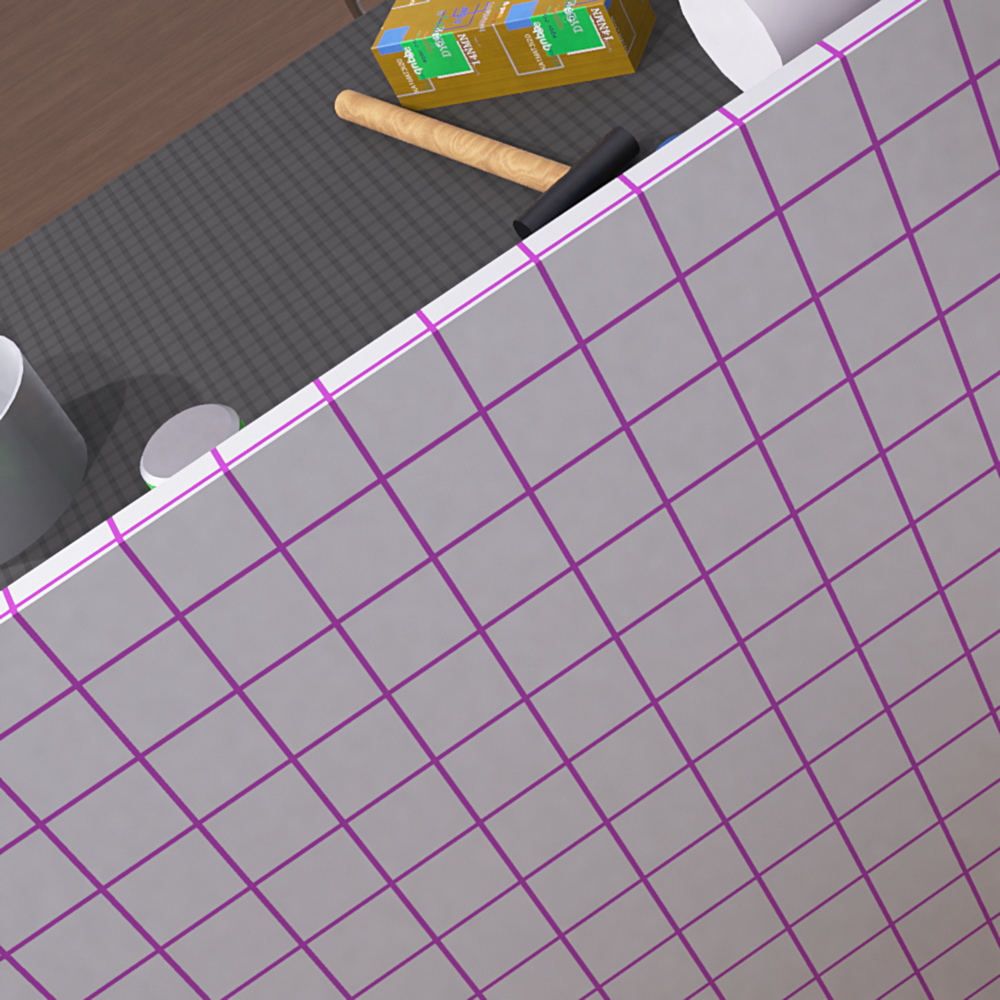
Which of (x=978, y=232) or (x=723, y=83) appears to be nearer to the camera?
(x=978, y=232)

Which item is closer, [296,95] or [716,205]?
[716,205]

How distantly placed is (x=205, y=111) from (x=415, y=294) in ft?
7.56

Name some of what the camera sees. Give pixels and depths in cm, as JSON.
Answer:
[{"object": "hammer", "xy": [501, 156], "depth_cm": 163.7}]

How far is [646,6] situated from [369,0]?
7.220 ft

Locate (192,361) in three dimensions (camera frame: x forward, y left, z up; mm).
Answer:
(1666, 239, 108)

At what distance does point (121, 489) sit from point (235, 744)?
631mm

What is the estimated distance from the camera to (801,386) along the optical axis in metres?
1.02

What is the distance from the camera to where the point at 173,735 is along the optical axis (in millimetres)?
973

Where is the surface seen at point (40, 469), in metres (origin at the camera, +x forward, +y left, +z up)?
(1.576, 0.338, 0.022)

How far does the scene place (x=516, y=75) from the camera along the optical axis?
1722mm

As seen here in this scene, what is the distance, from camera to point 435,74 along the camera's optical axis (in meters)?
1.75

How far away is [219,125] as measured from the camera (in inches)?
75.15

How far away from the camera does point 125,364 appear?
1.70 metres

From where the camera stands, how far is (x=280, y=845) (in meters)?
1.03

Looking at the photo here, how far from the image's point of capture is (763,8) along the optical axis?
4.216 feet

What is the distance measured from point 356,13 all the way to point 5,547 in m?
1.50

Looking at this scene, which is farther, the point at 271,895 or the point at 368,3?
the point at 368,3
